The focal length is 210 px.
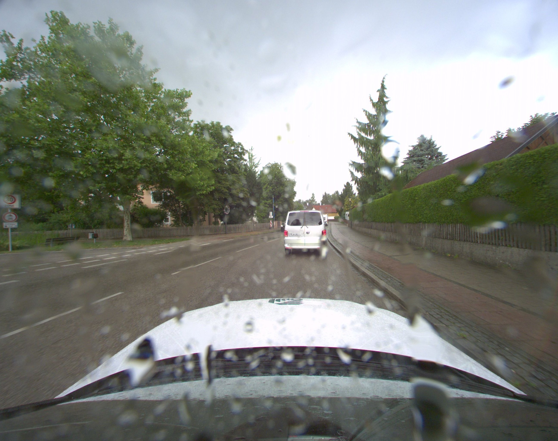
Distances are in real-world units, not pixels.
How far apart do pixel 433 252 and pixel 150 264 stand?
404 inches

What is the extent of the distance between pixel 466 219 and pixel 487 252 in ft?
3.54

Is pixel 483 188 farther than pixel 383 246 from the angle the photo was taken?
No

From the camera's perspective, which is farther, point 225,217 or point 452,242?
point 225,217

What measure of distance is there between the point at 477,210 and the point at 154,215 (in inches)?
947

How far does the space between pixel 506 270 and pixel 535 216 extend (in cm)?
135

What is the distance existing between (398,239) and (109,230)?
82.5 feet

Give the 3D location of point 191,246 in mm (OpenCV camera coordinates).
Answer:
(-5834, 1687, 13326)

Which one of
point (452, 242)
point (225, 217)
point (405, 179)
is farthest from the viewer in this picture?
point (225, 217)

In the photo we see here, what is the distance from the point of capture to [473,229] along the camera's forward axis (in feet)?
20.2

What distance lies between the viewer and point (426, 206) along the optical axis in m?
8.19

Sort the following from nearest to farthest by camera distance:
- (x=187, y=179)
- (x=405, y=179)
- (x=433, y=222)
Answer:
1. (x=433, y=222)
2. (x=187, y=179)
3. (x=405, y=179)

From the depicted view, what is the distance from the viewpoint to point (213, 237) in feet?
63.9

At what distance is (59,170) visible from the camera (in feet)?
38.7

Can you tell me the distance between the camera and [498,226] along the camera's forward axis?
5.31 meters

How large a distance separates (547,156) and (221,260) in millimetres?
9054

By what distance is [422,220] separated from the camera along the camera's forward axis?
8613mm

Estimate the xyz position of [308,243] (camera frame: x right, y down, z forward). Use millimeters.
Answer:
(1048, 1001, 8611)

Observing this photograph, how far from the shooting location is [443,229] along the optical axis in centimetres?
740

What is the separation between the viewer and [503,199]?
5.03 meters

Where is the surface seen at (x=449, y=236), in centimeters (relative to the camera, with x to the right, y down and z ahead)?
(565, 57, 709)

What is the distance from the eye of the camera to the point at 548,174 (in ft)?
13.3

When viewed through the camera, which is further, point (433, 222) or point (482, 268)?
point (433, 222)
